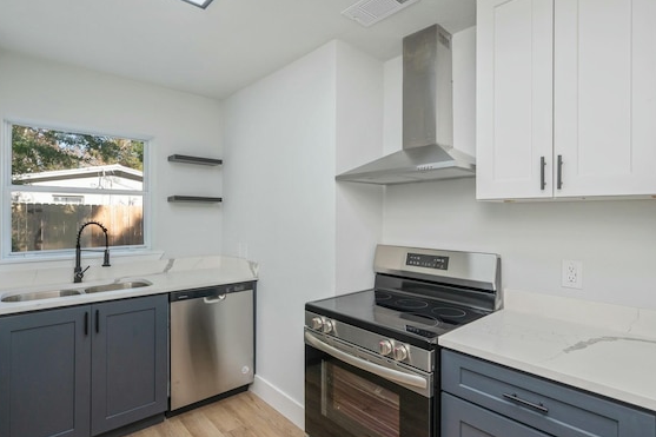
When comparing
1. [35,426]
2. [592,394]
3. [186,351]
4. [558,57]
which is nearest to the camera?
[592,394]

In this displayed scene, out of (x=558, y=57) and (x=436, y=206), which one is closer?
(x=558, y=57)

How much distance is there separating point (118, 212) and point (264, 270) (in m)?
1.34

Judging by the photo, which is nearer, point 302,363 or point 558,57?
point 558,57

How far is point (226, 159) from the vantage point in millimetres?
3375

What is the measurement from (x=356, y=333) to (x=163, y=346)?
1.46 meters

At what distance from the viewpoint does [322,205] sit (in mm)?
2334

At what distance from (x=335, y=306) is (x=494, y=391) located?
33.6 inches

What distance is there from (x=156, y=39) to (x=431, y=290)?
2276mm

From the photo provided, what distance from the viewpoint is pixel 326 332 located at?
1862mm

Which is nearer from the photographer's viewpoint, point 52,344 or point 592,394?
point 592,394

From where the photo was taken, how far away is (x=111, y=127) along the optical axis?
9.35 ft

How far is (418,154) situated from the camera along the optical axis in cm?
188

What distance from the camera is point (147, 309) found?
7.66 feet

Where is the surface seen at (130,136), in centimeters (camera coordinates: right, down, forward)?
(-163, -68, 298)

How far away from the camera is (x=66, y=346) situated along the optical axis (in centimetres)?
204

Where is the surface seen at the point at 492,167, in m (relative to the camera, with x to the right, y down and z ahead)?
(0.76, -0.23, 1.70)

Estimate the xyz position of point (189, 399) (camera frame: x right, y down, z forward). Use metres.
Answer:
(-0.98, 1.29, 2.52)

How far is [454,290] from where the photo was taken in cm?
203

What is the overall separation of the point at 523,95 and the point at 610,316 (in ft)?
3.38

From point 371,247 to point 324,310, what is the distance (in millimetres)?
721

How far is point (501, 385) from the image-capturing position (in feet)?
4.30

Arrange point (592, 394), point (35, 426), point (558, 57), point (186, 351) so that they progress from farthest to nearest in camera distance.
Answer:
point (186, 351), point (35, 426), point (558, 57), point (592, 394)
